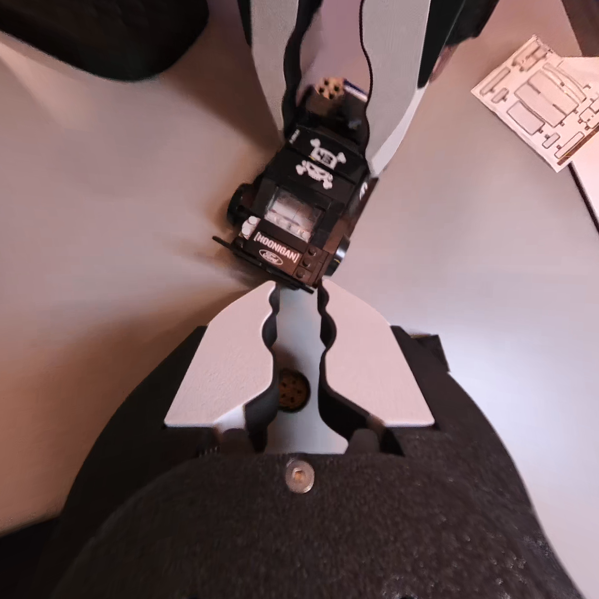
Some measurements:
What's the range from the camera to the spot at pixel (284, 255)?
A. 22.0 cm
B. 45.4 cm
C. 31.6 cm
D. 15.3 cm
D
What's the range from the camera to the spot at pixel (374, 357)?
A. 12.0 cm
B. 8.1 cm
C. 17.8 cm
B
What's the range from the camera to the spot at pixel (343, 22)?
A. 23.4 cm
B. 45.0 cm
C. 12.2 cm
A
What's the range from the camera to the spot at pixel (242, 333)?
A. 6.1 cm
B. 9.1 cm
B
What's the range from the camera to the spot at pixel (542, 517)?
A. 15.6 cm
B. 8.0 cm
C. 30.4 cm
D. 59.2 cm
A
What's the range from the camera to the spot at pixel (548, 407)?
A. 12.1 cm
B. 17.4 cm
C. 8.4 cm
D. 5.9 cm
B
